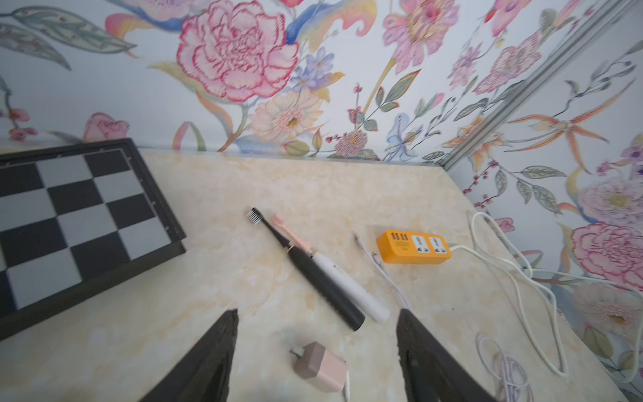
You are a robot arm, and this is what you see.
Seen from the wrist camera, the pink charger block at x=320, y=366 sits off the gripper axis vertically, at 16.3cm down.
Measured against the orange power strip at x=413, y=246 and the chessboard at x=70, y=215, the gripper tips sit closer to the chessboard.
Along the tool axis, the pink charger block at x=320, y=366 sits beyond the tool tip by 7.1cm.
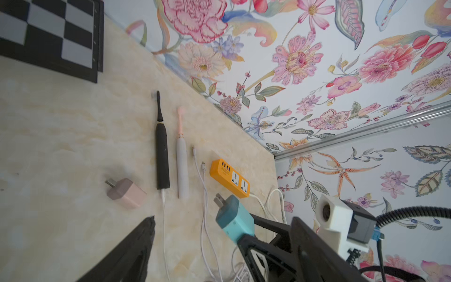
Measured against the orange power strip at x=229, y=177 and the black toothbrush at x=162, y=151, the gripper tips sit closer to the black toothbrush.
Along the tool axis, the white toothbrush at x=182, y=168 sits beyond the tool tip by 23.2cm.
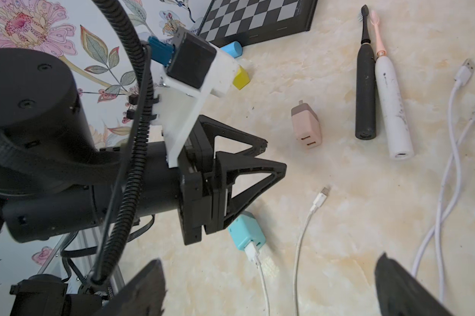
Along the tool axis, the teal adapter at x=247, y=236 sits beyond the tool tip by 16.6cm.
